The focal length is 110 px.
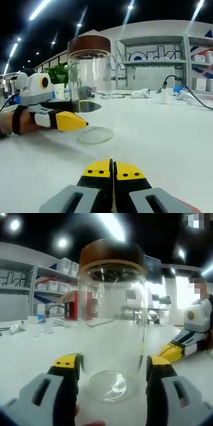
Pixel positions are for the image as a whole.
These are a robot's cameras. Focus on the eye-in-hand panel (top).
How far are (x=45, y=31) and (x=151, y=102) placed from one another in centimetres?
375.6

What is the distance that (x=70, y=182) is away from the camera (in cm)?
9.8

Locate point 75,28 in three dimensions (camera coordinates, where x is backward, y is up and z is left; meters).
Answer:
(-2.721, 2.431, 1.052)

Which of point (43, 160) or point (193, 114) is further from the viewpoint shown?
point (193, 114)

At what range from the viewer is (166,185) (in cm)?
8.0

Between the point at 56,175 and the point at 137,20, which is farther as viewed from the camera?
the point at 137,20

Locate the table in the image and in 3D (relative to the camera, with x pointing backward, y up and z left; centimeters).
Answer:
(195, 145), at (-13.2, -6.6, -14.6)

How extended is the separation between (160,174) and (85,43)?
0.198 meters

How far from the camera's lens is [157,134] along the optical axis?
0.634 feet

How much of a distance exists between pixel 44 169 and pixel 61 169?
0.026 m

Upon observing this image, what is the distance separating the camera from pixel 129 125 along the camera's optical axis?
24.7 cm

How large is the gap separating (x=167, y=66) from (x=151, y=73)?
149.9 cm

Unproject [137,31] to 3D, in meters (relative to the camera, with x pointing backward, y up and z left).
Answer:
(-2.308, 1.987, -0.753)

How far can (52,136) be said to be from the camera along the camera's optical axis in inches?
8.29

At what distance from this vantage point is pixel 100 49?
0.150 metres

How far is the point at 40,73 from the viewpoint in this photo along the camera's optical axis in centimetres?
20.0

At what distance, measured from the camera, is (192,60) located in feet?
4.525

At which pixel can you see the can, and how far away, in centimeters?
(90, 78), 15.7 centimeters

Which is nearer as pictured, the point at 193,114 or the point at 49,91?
the point at 49,91
